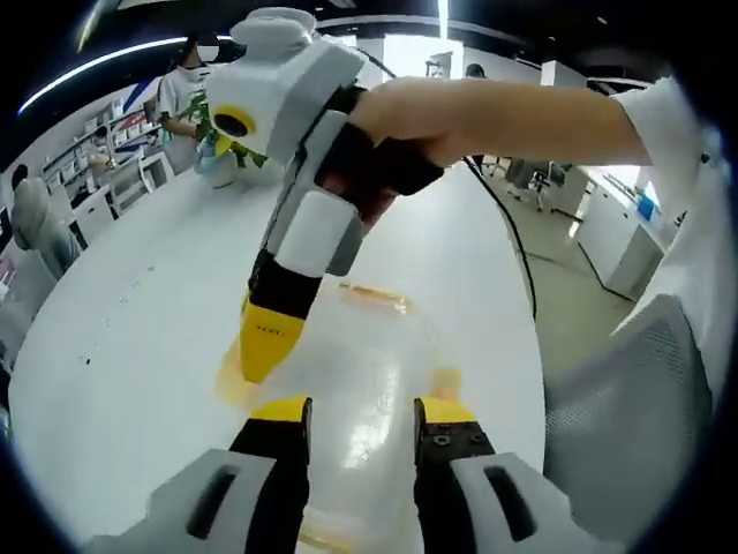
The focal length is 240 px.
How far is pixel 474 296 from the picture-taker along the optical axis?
0.288 m

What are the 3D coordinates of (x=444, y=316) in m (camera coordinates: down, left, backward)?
(0.035, -0.090, -0.265)

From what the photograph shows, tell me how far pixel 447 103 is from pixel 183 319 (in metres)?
0.339

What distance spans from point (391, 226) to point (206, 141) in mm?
547

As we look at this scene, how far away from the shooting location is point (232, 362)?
0.213 m

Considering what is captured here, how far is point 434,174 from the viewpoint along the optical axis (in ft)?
0.426

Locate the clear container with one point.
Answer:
(369, 392)

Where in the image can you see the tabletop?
(127, 346)

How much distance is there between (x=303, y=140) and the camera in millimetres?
103

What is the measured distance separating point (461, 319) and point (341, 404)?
16.2 centimetres

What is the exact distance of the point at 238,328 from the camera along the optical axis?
0.801 feet

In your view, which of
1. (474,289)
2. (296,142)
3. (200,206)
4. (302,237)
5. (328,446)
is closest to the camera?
(302,237)

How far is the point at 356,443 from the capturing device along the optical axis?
168mm

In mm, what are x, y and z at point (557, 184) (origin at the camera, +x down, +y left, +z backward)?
(-1120, -2116, -1873)

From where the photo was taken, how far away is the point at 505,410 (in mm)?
183

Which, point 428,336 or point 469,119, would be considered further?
point 428,336

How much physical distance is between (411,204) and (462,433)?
444 mm

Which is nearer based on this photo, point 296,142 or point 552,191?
point 296,142

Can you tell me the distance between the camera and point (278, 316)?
3.74 inches
